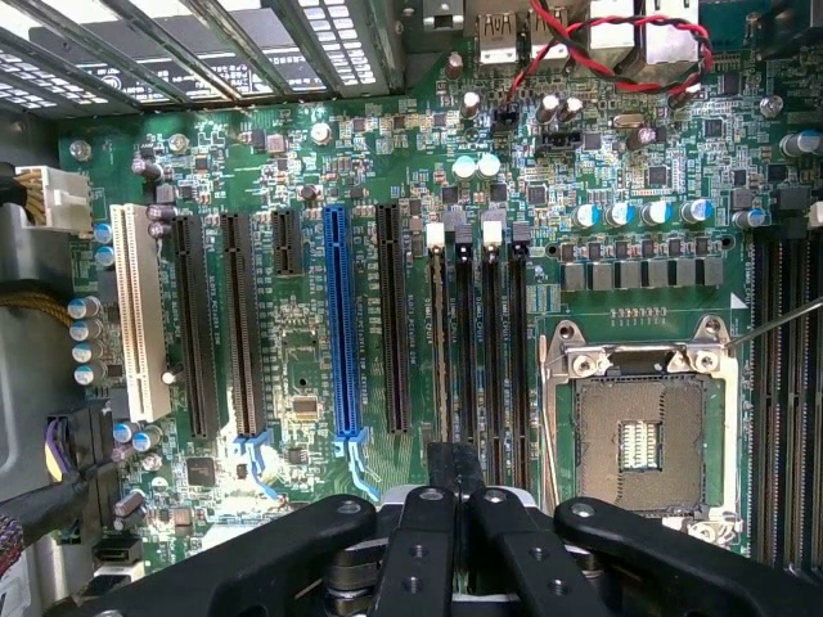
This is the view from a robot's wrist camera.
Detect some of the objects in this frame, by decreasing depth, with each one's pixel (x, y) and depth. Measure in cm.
1. silver cylindrical capacitor: [134, 499], 21.2 cm
2. silver cylindrical capacitor: [148, 437], 20.6 cm
3. silver cylindrical capacitor: [89, 351], 20.3 cm
4. silver cylindrical capacitor: [90, 373], 20.3 cm
5. silver cylindrical capacitor: [88, 329], 20.2 cm
6. silver cylindrical capacitor: [81, 307], 20.1 cm
7. black PCIe slot: [244, 342], 20.0 cm
8. black PCIe slot: [196, 325], 19.9 cm
9. silver cylindrical capacitor: [151, 171], 19.7 cm
10. black PCIe slot: [391, 256], 19.6 cm
11. black PCIe slot: [464, 289], 19.6 cm
12. blue PCIe slot: [337, 234], 19.6 cm
13. black PCIe slot: [490, 273], 19.5 cm
14. black PCIe slot: [436, 264], 19.4 cm
15. white PCI slot: [136, 266], 19.2 cm
16. silver cylindrical capacitor: [745, 220], 18.7 cm
17. silver cylindrical capacitor: [698, 211], 18.5 cm
18. silver cylindrical capacitor: [471, 103], 18.3 cm
19. silver cylindrical capacitor: [549, 107], 18.1 cm
20. metal USB port: [497, 34], 17.4 cm

